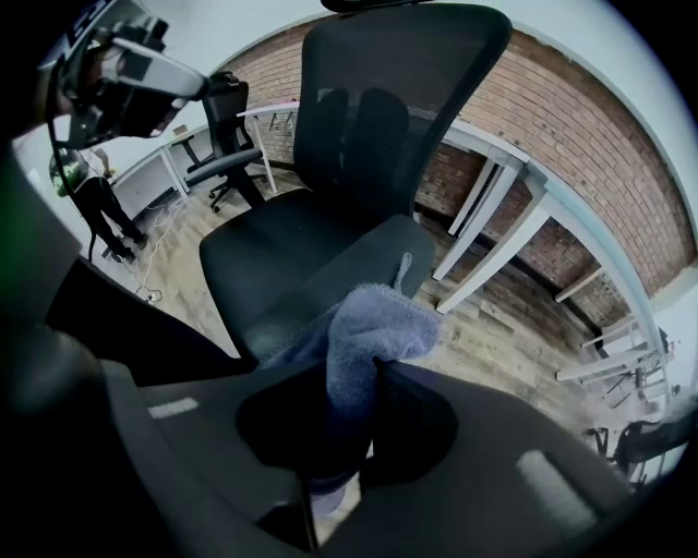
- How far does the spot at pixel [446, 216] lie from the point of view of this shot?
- ~1139 mm
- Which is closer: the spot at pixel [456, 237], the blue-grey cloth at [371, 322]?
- the blue-grey cloth at [371, 322]
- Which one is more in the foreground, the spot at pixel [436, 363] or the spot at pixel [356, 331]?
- the spot at pixel [356, 331]
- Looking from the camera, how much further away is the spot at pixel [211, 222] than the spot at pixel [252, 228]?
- ~729 mm
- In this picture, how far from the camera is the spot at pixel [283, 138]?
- ~1362 mm
